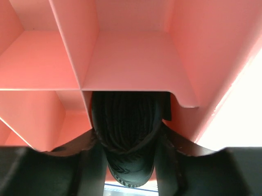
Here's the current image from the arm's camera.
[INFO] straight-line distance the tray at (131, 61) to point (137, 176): 8 cm
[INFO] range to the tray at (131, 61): 10 cm
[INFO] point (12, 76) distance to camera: 9 cm
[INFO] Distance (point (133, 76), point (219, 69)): 4 cm
